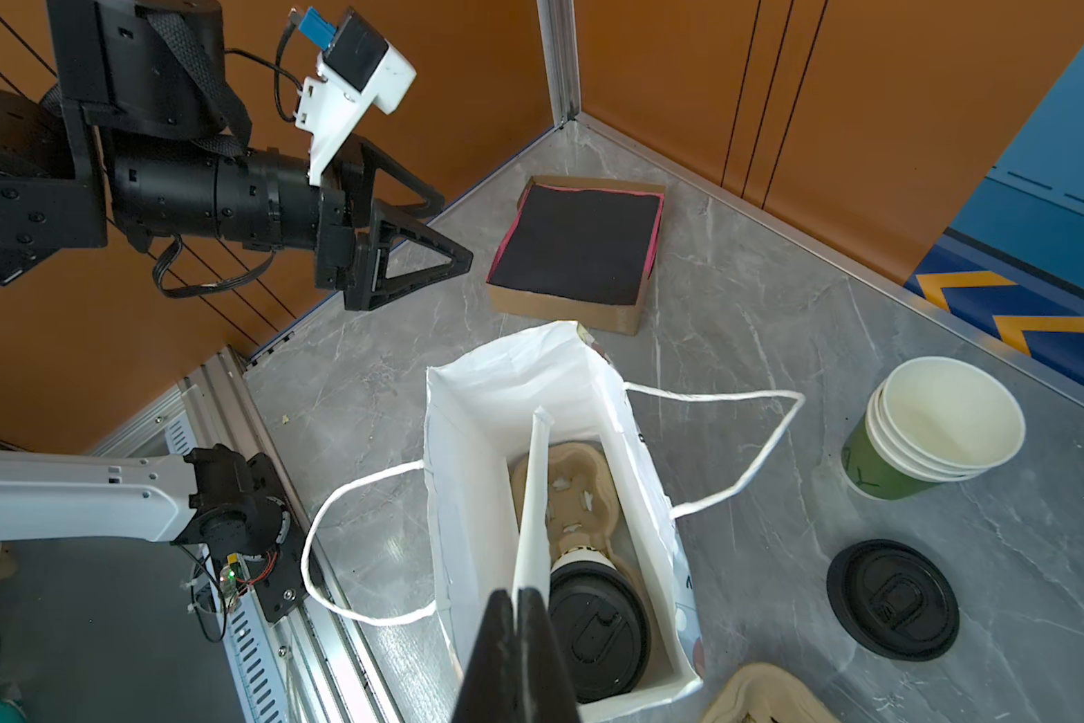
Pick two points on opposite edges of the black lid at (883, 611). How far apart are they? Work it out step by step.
Real size ≈ 8.9 cm
Edges: (856, 639), (931, 563)
Apparent size = √((931 - 856)² + (639 - 563)²) = 107 px
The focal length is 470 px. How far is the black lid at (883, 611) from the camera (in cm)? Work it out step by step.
Depth = focal length · real size / apparent size = 470 · 8.9 / 107 = 39.1 cm
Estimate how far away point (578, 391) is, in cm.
40.9
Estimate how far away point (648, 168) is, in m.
0.759
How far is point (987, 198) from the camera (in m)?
0.470
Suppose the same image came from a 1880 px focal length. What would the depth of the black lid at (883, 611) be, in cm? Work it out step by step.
Depth = focal length · real size / apparent size = 1880 · 8.9 / 107 = 156.4 cm
